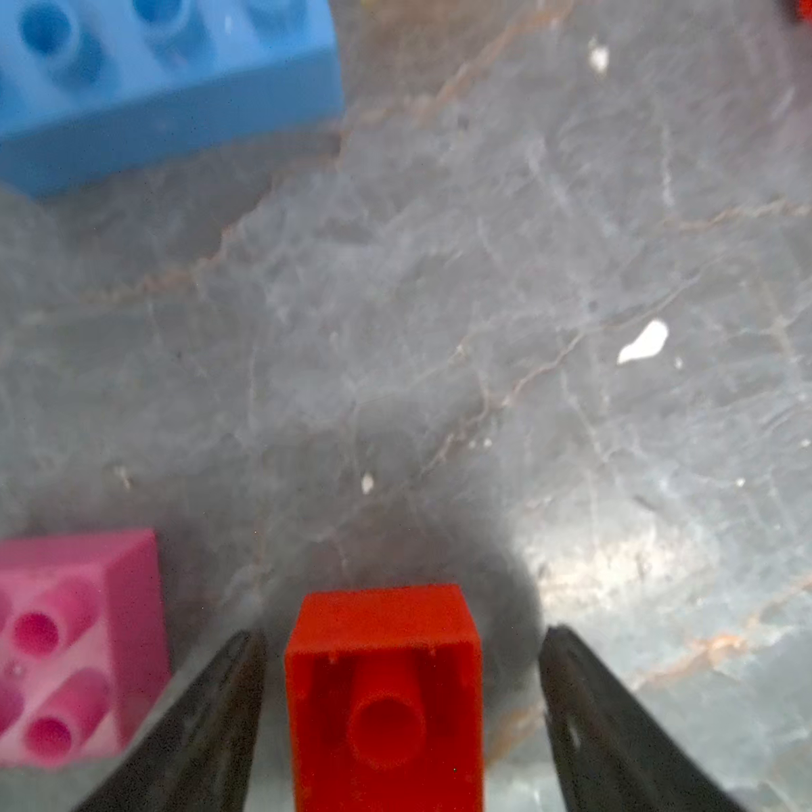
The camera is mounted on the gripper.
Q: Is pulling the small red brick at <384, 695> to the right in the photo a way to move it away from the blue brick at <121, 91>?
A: yes
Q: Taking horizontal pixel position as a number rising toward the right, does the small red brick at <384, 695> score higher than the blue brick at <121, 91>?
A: yes
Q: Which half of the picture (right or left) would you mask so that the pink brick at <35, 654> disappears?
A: left
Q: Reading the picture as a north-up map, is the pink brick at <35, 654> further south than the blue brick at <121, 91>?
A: yes
